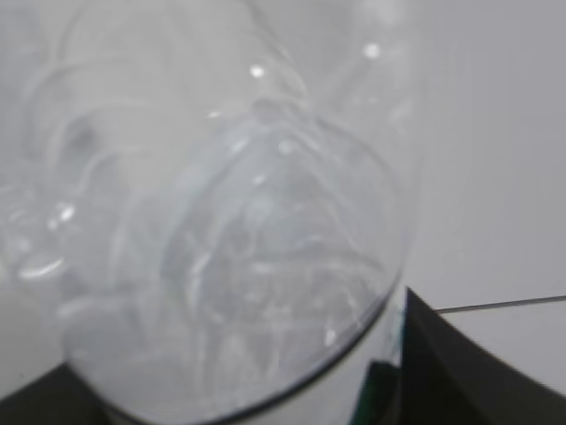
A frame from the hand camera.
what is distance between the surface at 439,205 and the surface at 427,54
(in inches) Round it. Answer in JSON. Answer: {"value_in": 4}
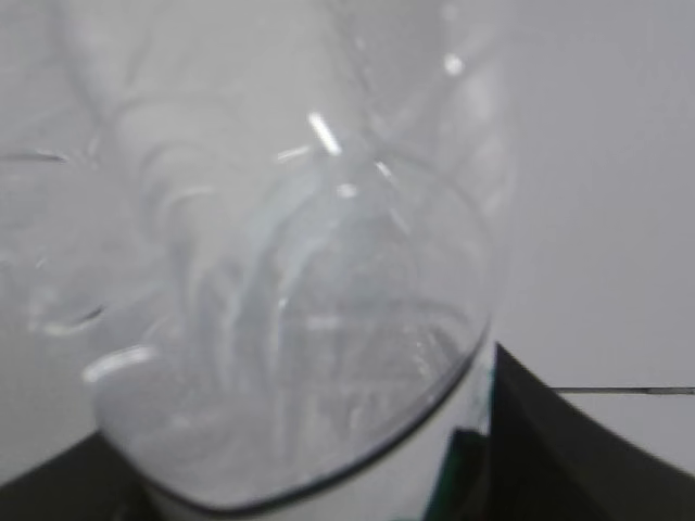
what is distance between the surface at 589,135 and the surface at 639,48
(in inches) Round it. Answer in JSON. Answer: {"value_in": 2}
